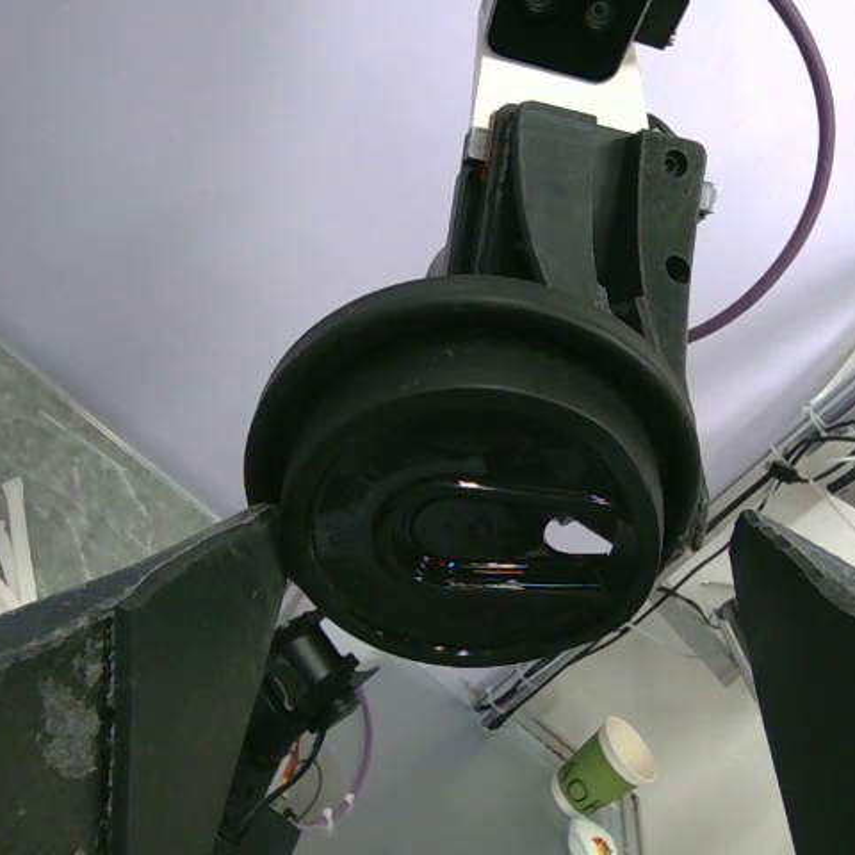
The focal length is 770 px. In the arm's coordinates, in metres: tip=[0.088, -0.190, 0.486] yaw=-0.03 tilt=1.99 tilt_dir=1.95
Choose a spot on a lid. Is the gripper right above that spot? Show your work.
Lid: at (476, 483)
Going straight down, the gripper lands at: (506, 522)
Gap right in the picture ~ -0.013 m
Gap up in the picture ~ -0.015 m (as if seen from straight overhead; perspective puts the point's pixel above the landing spot)
Picture right, in the arm's axes = (cos(yaw), sin(yaw)) = (cos(-0.03), sin(-0.03)) = (1.000, -0.030)
Picture up, in the arm's axes = (-sin(yaw), cos(yaw)) = (0.030, 1.000)
Move = gap right * picture right + gap up * picture up = -0.013 * (1.000, -0.030) + (-0.015) * (0.030, 1.000) = (-0.013, -0.015) m
Target = tip + move = (0.088, -0.190) + (-0.013, -0.015) = (0.075, -0.205) m
Length of the move = sqrt((-0.013)**2 + (-0.015)**2) = 0.01985 m
Lined up (within 0.02 m)? 0.01985 < 0.02, so yes
